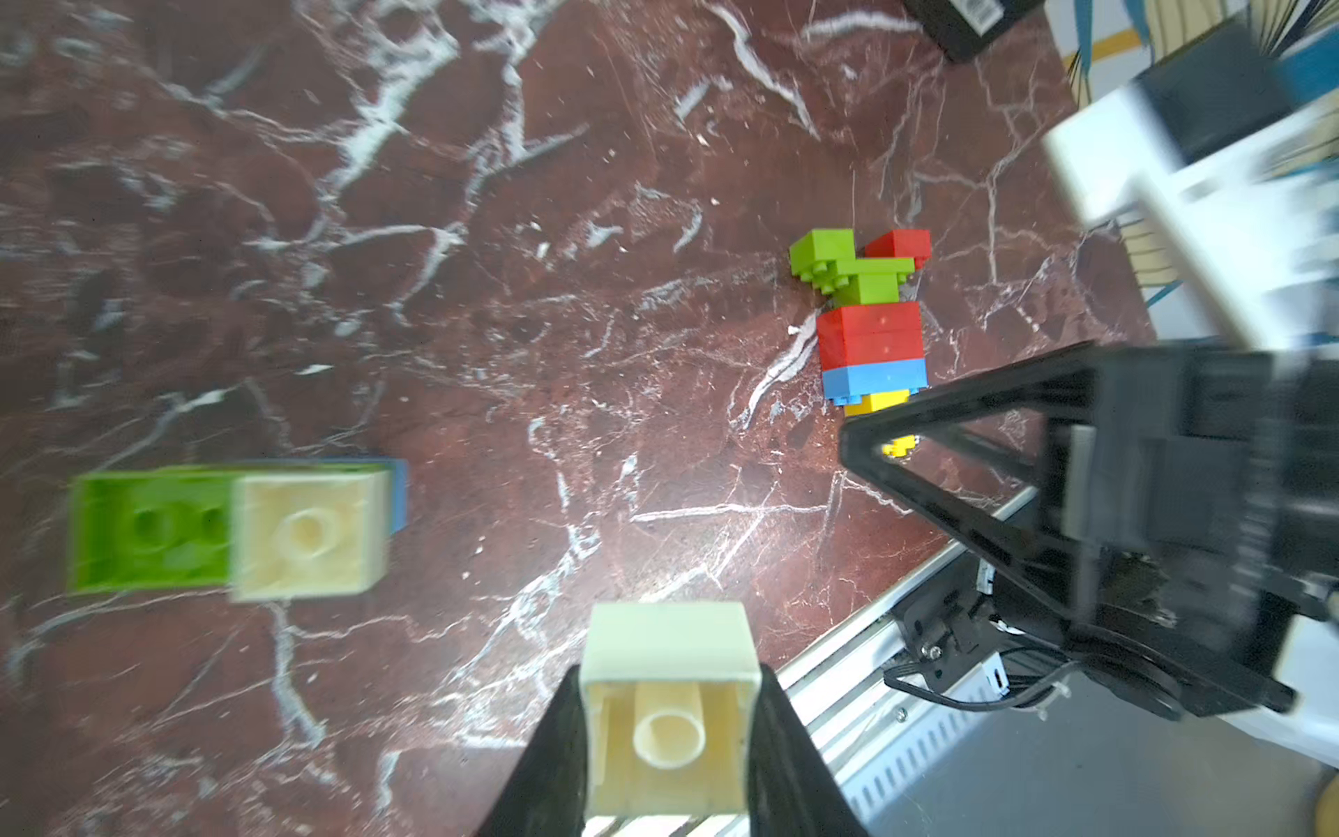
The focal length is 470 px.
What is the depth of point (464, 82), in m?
0.29
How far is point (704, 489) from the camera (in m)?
0.32
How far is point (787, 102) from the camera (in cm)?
34.6
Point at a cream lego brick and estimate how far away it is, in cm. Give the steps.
Position in the image: (671, 675)
Edge pixels: (585, 710), (753, 707)
Apparent span = sqrt((753 - 585)^2 + (710 - 707)^2) = 168 px
Actual span ≈ 2.9 cm
Distance from the camera = focal length * actual span / apparent span = 470 * 2.9 / 168 = 8.1 cm
